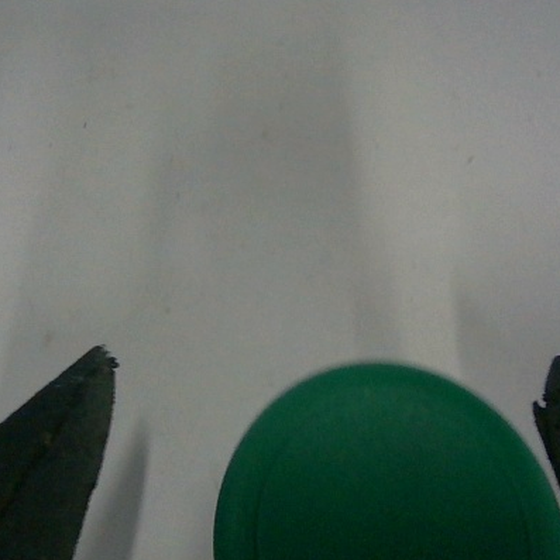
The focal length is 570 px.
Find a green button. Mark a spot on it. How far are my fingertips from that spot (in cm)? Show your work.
Where the fingertips would meet: at (323, 369), depth ≈ 10.1 cm
Green button: at (377, 464), depth ≈ 7.7 cm
Forward = object depth − fingertip depth = 7.7 − 10.1 = -2.4 cm
Right of the fingertips ≈ 0.5 cm
Down from the fingertips ≈ 0.8 cm
Straight-line distance = √(forward² + right² + down²) = √((-2.4)² + 0.5² + 0.8²) = 2.6 cm
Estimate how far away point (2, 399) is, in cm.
15.1
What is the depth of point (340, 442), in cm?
7.7
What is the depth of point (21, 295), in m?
0.17
